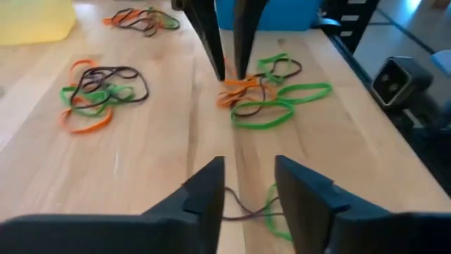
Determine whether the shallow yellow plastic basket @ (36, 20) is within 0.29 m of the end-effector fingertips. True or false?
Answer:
False.
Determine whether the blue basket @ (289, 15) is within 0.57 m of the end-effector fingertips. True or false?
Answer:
True.
